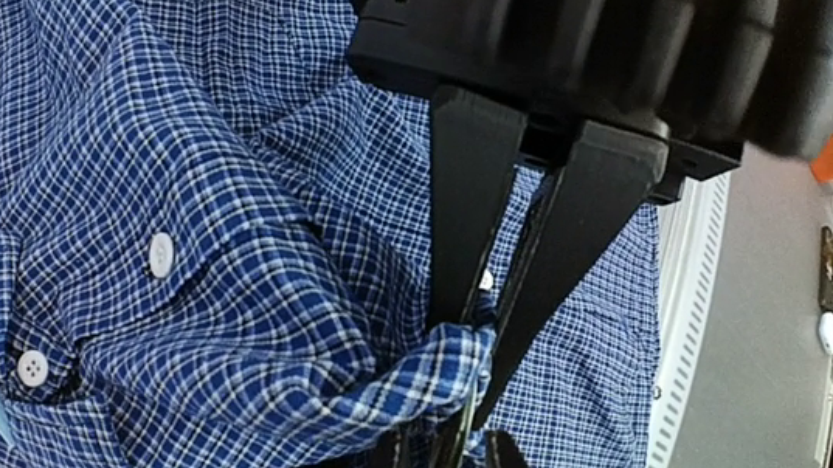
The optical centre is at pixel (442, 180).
Work out the vector from the gripper's fingertips to the white button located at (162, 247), giving x, y, z in millimeters along the camera axes x right, y down, z forward.

[-83, -34, 44]

